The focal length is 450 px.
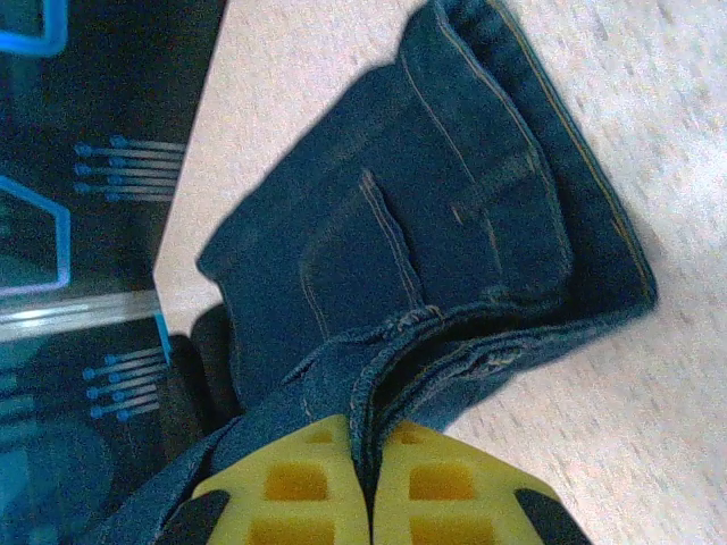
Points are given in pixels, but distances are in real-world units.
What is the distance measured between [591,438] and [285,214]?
0.933 feet

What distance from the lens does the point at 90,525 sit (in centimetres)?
70.2

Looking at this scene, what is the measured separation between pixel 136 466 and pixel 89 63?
64.7 centimetres

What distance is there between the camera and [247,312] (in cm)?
46.8

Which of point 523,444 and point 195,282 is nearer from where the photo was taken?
point 523,444

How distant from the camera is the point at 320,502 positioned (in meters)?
0.06

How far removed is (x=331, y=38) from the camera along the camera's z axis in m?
0.33

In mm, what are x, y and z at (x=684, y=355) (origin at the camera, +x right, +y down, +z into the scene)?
(125, 31, 172)

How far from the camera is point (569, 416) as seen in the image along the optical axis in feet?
0.70

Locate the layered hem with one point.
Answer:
[398, 376]

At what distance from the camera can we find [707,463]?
170 mm

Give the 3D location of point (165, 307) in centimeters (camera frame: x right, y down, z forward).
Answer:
(-37.0, 5.6, 82.0)

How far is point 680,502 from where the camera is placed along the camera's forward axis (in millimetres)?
179

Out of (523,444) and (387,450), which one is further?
(523,444)

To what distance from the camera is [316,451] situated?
0.08 m

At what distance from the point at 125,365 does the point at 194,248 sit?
0.37m

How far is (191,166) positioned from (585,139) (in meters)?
0.54

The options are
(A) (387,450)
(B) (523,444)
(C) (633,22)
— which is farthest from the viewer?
(B) (523,444)
